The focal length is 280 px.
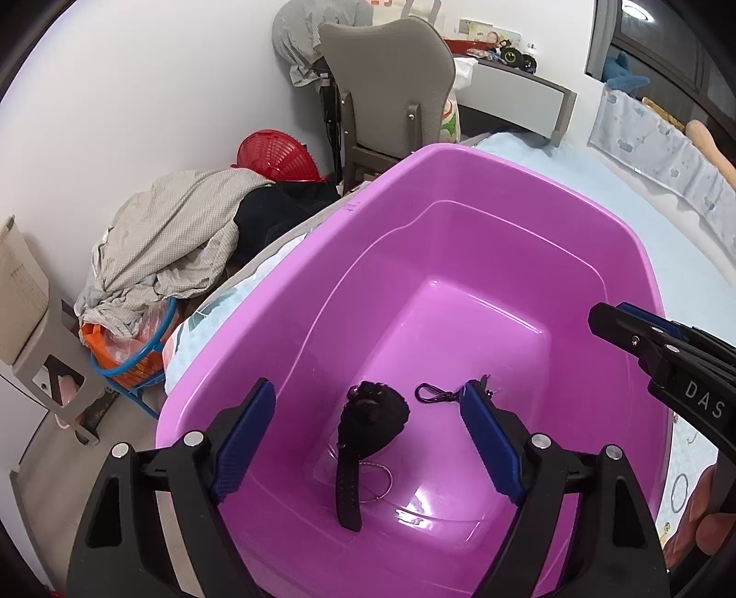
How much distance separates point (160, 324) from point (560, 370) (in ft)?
2.604

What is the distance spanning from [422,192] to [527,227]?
122 millimetres

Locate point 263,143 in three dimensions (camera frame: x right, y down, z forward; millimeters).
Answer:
(-358, -560, 795)

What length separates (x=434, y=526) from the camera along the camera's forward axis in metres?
0.204

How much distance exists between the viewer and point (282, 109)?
936 mm

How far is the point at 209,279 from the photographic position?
64.4 cm

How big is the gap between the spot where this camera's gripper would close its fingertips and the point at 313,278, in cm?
6.5

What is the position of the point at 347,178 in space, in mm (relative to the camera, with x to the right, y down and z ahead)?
(-85, -504, 1020)

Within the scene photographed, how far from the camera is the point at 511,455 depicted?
0.066 m

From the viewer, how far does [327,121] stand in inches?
36.72

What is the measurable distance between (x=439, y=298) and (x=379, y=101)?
683mm

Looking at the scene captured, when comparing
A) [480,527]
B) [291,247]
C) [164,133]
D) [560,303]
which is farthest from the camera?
[164,133]

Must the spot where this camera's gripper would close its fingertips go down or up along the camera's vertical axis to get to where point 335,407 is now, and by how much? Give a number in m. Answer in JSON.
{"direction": "down", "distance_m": 0.061}

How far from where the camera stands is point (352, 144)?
894mm

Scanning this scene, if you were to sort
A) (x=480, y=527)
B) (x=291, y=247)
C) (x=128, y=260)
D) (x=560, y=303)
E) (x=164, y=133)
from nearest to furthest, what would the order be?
(x=480, y=527) → (x=560, y=303) → (x=291, y=247) → (x=128, y=260) → (x=164, y=133)

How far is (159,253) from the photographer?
0.585 m

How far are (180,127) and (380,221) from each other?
38.57 inches

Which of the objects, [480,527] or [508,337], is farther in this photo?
[508,337]

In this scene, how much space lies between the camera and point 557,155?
0.727m

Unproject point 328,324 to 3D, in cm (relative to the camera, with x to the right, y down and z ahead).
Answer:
(-2.8, 1.1, 19.1)

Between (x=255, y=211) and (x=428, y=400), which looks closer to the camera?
(x=428, y=400)

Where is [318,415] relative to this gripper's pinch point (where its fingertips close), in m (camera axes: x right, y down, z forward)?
(-0.043, 0.058, 0.097)

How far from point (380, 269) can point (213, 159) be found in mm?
1007

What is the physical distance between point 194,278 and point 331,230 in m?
0.660

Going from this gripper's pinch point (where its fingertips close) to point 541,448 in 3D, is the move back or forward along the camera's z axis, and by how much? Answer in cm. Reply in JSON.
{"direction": "back", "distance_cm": 6.6}

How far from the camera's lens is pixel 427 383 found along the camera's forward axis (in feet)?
0.934

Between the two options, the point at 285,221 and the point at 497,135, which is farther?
the point at 497,135
